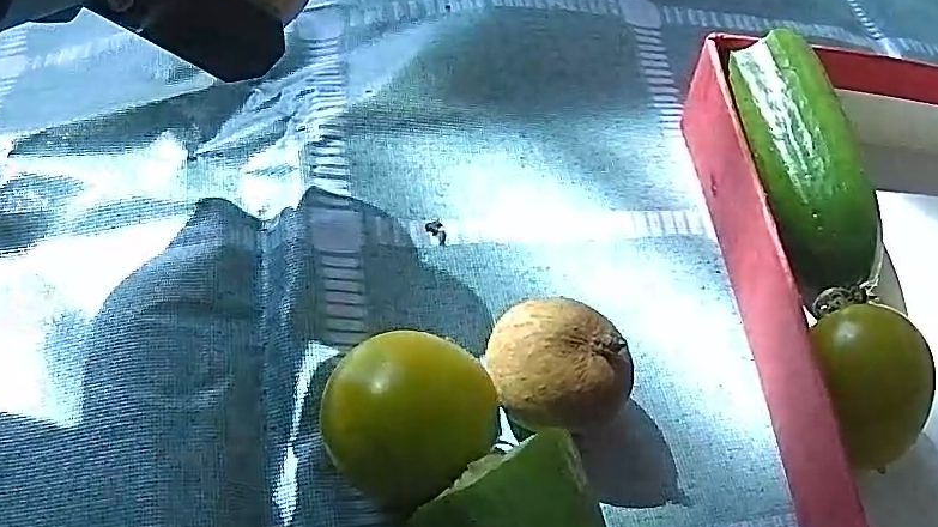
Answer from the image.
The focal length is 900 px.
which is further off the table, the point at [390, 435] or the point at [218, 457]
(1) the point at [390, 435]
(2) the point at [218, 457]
(1)
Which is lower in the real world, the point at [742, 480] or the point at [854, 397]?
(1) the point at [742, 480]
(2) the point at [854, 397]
(1)
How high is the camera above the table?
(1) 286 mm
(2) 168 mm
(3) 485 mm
(2)
